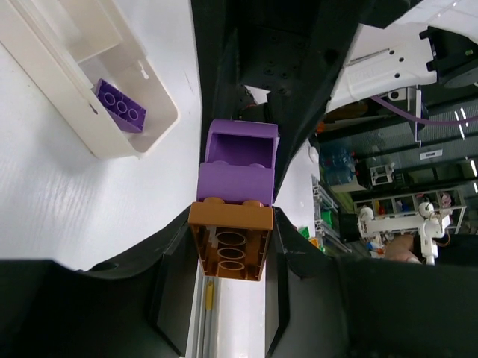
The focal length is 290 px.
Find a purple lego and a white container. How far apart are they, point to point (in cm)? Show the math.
Purple lego: at (128, 115), depth ≈ 32.6 cm
White container: at (58, 40), depth ≈ 23.0 cm
Gap in the image plane ≈ 4.3 cm
Depth gap = 32.6 − 23.0 = 9.6 cm
Distance = √(gap in the image plane² + depth gap²) = √(4.3² + 9.6²) = 10.5 cm
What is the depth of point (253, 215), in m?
0.113
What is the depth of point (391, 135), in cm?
407.9
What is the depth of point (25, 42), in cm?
23.8
